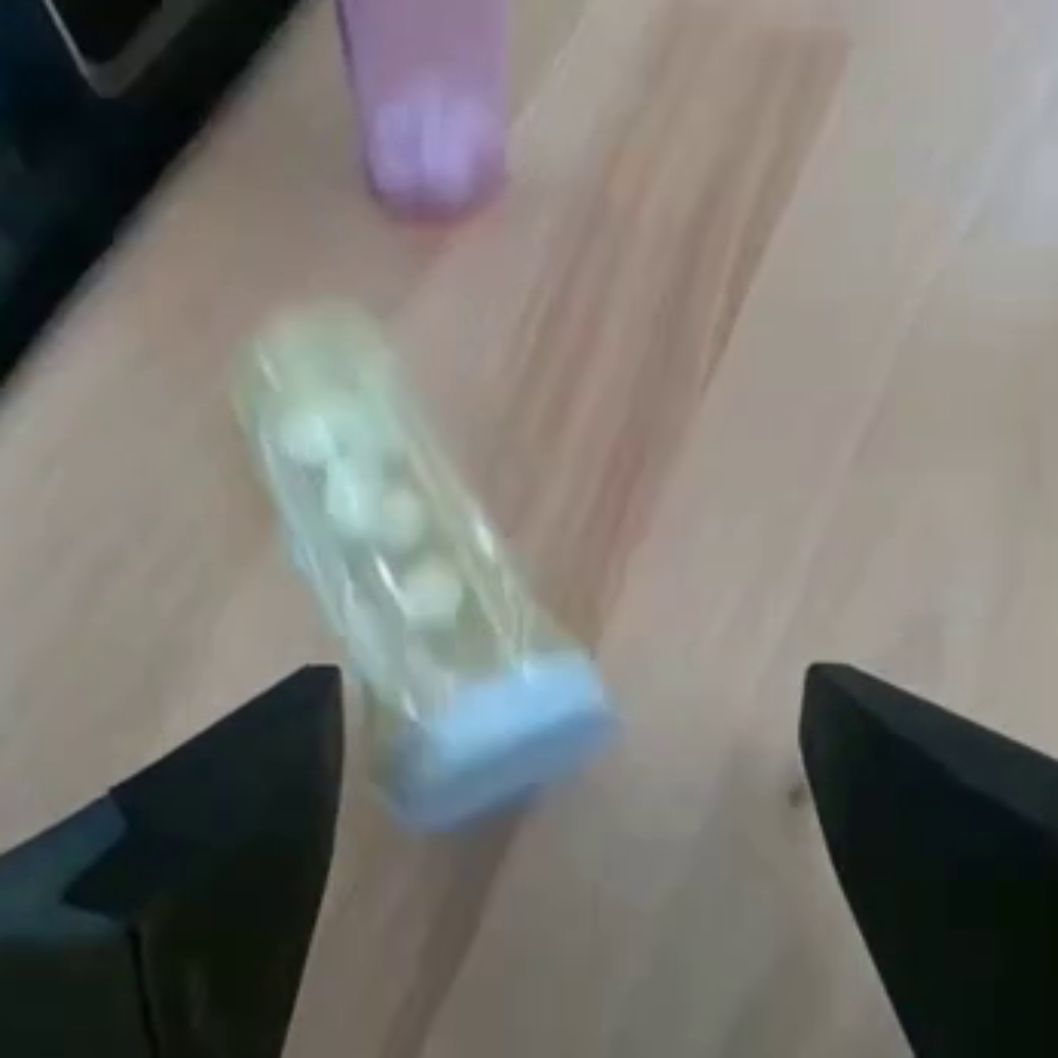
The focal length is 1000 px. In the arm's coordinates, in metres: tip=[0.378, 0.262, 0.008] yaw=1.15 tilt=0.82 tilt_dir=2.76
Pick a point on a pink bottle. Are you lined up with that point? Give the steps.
Pink bottle: at (426, 123)
Going straight down, the gripper lands at: (596, 722)
Offset right in the picture ≈ -0.021 m
Offset up in the picture ≈ 0.086 m
Picture right, in the arm's axes = (cos(yaw), sin(yaw)) = (cos(1.15), sin(1.15)) = (0.408, 0.913)
Picture up, in the arm's axes = (-sin(yaw), cos(yaw)) = (-0.913, 0.408)
Move = offset right × picture right + offset up × picture up = -0.021 × (0.408, 0.913) + 0.086 × (-0.913, 0.408) = (-0.087, 0.016) m
Goal = tip + move = (0.378, 0.262) + (-0.087, 0.016) = (0.291, 0.278) m
Distance to move = √((-0.087)² + 0.016²) = 0.088 m
Lined up (within 0.02 m)? 0.088 ≥ 0.02, so no
